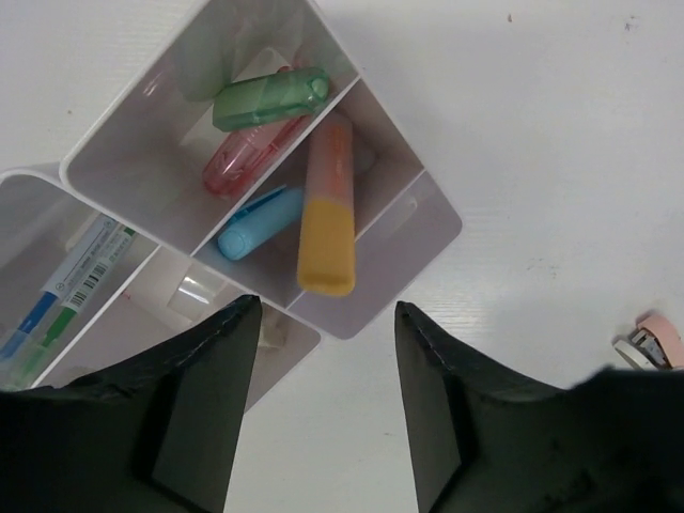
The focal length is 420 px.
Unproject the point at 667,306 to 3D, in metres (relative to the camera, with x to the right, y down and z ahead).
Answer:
(0.269, 0.038, 0.343)

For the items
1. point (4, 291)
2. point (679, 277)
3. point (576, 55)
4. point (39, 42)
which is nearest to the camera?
point (4, 291)

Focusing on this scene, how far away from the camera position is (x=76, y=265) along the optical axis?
0.194m

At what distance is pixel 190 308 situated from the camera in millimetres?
243

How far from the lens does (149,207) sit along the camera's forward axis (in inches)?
6.28

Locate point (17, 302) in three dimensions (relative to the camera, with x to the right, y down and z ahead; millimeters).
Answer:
(-143, 19, 183)

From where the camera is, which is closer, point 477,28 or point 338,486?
point 477,28

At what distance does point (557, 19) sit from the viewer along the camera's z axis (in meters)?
0.259

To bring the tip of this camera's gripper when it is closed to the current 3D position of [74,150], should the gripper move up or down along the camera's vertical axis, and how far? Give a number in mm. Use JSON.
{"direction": "up", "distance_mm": 49}

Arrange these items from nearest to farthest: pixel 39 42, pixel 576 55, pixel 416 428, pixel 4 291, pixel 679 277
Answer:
pixel 416 428 < pixel 4 291 < pixel 39 42 < pixel 576 55 < pixel 679 277

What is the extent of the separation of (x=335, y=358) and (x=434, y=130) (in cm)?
17.7

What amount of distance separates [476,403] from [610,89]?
0.303 m

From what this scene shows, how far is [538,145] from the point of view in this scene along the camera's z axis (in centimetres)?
28.4

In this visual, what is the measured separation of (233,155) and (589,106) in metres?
0.237

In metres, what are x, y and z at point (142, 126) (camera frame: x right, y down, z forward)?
(-0.070, -0.047, 0.147)

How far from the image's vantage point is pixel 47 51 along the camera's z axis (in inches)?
9.01

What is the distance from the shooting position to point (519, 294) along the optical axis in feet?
1.052

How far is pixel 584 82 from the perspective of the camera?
0.900ft

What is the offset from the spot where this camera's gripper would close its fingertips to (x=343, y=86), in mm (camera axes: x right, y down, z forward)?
(7, -80, 3)

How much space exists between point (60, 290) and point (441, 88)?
0.781 feet

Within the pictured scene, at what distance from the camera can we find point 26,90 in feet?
0.765

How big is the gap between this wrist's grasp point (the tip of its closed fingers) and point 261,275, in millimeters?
59

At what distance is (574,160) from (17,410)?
0.328 m

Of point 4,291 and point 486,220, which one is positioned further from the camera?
point 486,220

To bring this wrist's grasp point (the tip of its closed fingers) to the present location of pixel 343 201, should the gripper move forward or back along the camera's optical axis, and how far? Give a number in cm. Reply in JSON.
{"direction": "forward", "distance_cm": 2.3}

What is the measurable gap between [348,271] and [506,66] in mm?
195

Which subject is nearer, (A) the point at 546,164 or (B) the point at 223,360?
(B) the point at 223,360
